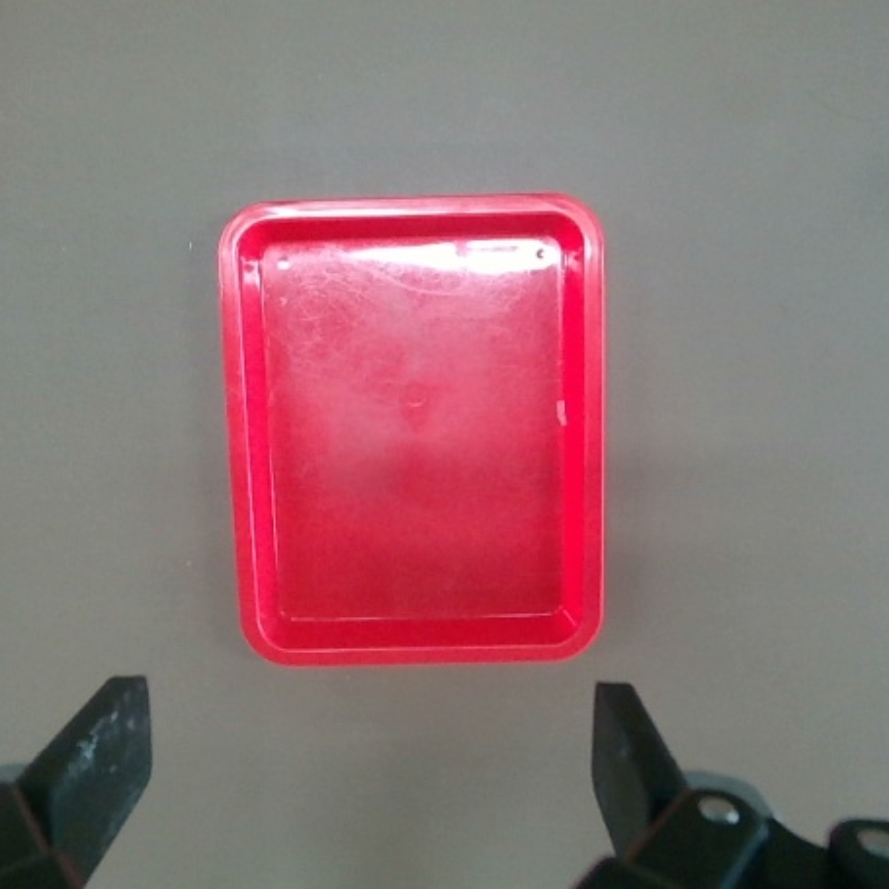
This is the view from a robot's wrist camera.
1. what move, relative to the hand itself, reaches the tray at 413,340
0.3cm right, 7.4cm up, 40.7cm forward.
